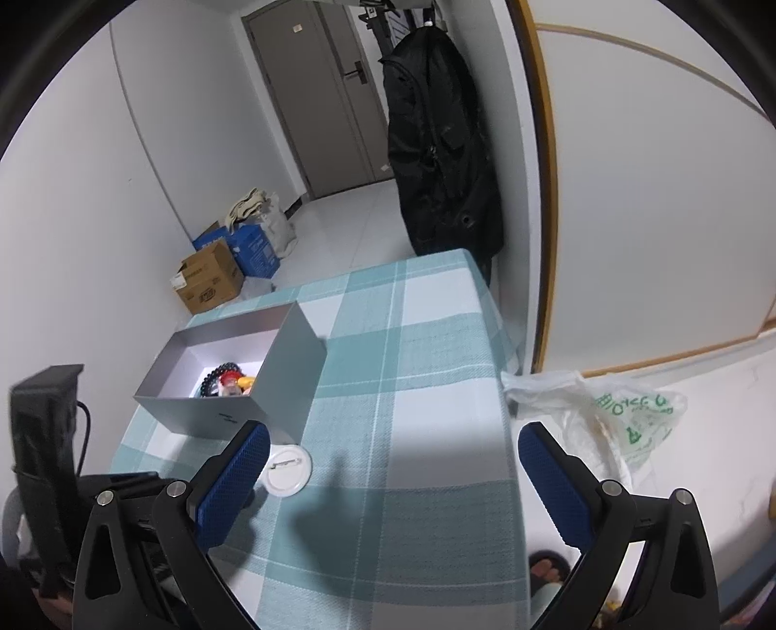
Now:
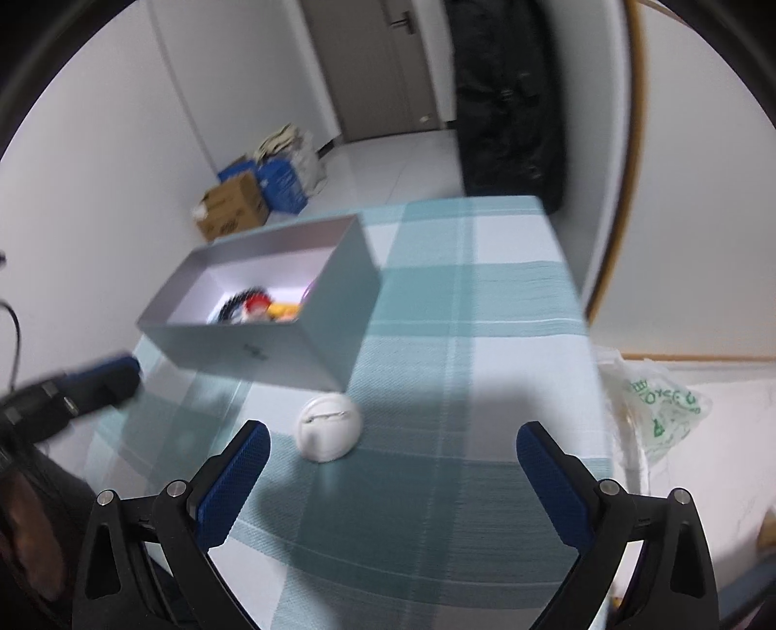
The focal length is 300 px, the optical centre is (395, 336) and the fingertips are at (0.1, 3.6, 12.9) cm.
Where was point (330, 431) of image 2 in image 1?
[288, 474]
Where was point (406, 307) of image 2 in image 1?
[345, 371]
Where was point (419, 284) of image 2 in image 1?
[356, 349]
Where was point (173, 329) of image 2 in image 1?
[164, 400]
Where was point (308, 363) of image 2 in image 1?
[265, 424]
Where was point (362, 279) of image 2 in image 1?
[308, 351]
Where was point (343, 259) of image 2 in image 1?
[287, 339]
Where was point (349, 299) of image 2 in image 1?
[295, 371]
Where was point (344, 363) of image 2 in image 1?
[297, 421]
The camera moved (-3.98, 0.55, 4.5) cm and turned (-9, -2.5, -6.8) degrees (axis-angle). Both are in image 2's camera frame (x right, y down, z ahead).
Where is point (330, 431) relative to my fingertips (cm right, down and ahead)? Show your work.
Same point in image 1: (288, 474)
Lens distortion: too large to triangulate
Depth by eye ≈ 15.6 cm
Right of the camera ≈ -3.5 cm
Down from the camera ≈ 5.2 cm
From the fingertips = (right, down, depth) - fingertips = (-3.5, 5.2, 15.6) - (0.1, 3.6, 12.9) = (-3.6, 1.6, 2.7) cm
Would the fingertips close on that exact spot? no
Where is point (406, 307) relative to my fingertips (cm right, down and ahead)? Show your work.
Same point in image 1: (345, 371)
Lens distortion: small
With the camera's turn undone = (345, 371) rotated by (9, 2.5, 6.8) degrees = (358, 318)
Shift in x = 358 - 406 = -48 px
Pixels from centre = 358 - 395 = -37 px
Depth = (focal length * move right - pixels from centre * move ahead) / shift = (300 * (-3.98) - (-37) * 4.5) / (-48) = (-1194 - (-166.5)) / (-48) = -1027.5 / (-48) = 21.4 cm
Right of the camera = (x - centre x) * depth / focal length = (406 - 395) * 21.4 / 300 = 0.8 cm
Down from the camera = (y - centre y) * depth / focal length = (307 - 336) * 21.4 / 300 = -2.1 cm
From the fingertips = (right, down, depth) - fingertips = (0.8, -2.1, 21.4) - (0.1, 3.6, 12.9) = (0.7, -5.7, 8.5) cm
Would the fingertips close on that exact spot? no
